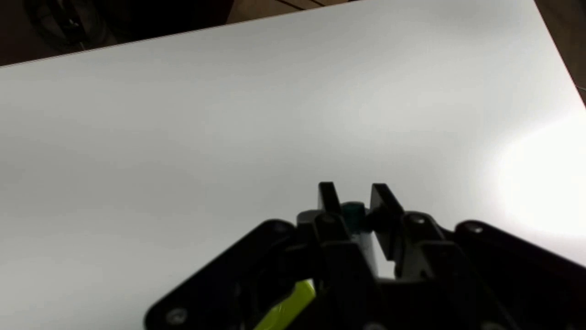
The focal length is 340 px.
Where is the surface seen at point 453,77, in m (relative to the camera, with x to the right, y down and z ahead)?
(0.282, -0.159, 0.598)

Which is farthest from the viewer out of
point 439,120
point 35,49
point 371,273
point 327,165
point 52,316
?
point 35,49

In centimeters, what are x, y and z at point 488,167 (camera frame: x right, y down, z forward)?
(33.8, 0.1, 58.7)

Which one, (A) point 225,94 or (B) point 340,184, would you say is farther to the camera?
(B) point 340,184

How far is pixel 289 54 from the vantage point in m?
0.469

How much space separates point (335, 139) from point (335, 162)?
3.4cm

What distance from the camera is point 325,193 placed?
0.508 ft

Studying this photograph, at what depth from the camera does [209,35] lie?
1.398 feet

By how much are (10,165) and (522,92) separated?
81.8cm

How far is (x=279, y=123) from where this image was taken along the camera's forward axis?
1.449 feet

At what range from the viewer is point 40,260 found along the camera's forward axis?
12.39 inches

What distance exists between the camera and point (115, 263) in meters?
0.338

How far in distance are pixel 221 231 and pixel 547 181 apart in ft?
2.055

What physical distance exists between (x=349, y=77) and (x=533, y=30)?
0.522 m

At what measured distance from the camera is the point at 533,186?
2.048 feet

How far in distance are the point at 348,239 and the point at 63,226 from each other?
0.324 m

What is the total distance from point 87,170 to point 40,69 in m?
0.113

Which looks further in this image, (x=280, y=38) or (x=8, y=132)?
(x=280, y=38)

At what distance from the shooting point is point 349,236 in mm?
118

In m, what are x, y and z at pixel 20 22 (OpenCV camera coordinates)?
(-0.845, -0.443, 1.036)

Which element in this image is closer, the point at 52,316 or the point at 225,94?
the point at 52,316

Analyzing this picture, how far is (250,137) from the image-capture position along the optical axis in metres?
0.422

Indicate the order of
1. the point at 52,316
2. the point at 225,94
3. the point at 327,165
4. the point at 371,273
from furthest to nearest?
the point at 327,165 → the point at 225,94 → the point at 52,316 → the point at 371,273
